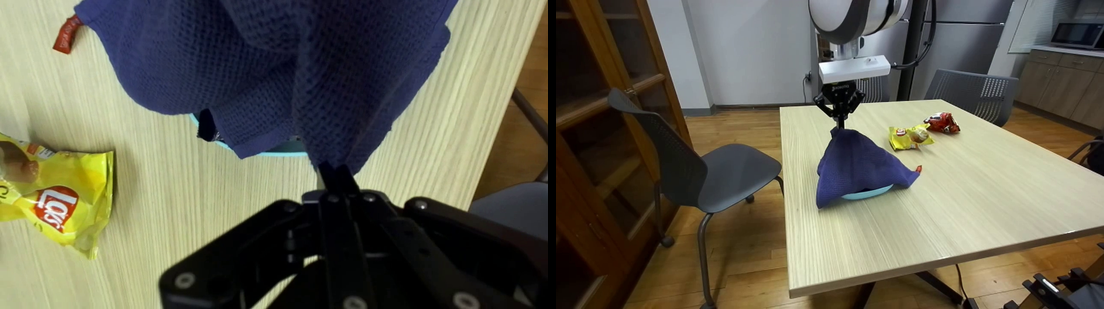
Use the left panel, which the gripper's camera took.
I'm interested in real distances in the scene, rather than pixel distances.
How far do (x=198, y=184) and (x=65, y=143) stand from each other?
0.147m

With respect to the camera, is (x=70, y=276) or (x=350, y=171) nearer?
(x=350, y=171)

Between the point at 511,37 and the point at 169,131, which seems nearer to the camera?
the point at 511,37

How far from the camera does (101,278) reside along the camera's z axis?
0.420 m

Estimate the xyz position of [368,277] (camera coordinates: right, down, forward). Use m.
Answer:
(0.023, 0.030, 0.077)

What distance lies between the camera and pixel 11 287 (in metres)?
0.447

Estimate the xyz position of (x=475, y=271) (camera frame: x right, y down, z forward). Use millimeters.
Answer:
(67, 39, 105)

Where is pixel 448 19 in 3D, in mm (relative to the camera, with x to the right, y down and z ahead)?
(137, -107, 248)

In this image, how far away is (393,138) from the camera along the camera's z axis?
295mm

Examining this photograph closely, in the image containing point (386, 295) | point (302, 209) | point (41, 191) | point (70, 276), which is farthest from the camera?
point (70, 276)

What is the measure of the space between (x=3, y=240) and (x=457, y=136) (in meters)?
0.548

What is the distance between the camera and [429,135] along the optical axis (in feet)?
0.951

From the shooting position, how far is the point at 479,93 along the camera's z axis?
10.63 inches

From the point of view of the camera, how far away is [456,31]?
252mm

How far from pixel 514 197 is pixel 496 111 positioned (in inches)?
18.09

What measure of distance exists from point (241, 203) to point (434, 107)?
8.36 inches

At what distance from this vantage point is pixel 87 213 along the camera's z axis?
304 millimetres

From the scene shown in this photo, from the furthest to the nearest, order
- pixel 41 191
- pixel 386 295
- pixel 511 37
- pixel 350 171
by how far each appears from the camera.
pixel 41 191 > pixel 511 37 > pixel 350 171 > pixel 386 295

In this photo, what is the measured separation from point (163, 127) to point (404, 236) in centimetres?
27.0

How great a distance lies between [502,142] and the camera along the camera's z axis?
1.129 meters

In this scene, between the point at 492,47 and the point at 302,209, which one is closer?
the point at 302,209

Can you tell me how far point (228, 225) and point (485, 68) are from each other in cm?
29.2

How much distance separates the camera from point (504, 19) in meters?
0.245
